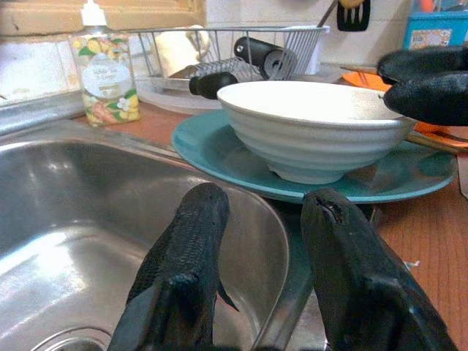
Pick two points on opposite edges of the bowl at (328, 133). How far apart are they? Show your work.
Actual span ≈ 11.8 cm
Edges: (233, 128), (404, 138)
Span in pixels = √((404 - 233)² + (138 - 128)²) = 171 px
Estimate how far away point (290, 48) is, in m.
0.574
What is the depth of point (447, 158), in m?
0.226
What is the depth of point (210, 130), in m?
0.293
